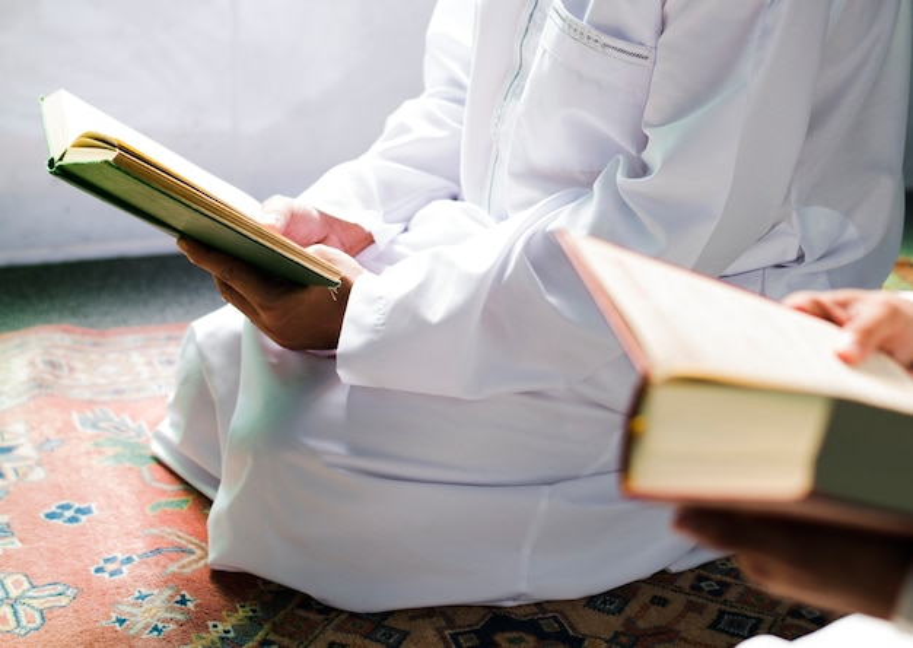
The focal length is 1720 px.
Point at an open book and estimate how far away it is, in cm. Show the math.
Pixel: (166, 190)
Endpoints: (41, 111), (336, 283)
Apparent size = √((336 - 41)² + (283 - 111)²) = 341 px
Real size ≈ 25.0 cm
Distance from the camera = focal length · real size / apparent size = 1720 · 25.0 / 341 = 126.1 cm
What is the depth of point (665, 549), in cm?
153.7
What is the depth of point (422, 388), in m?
1.387
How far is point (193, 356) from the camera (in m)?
1.625
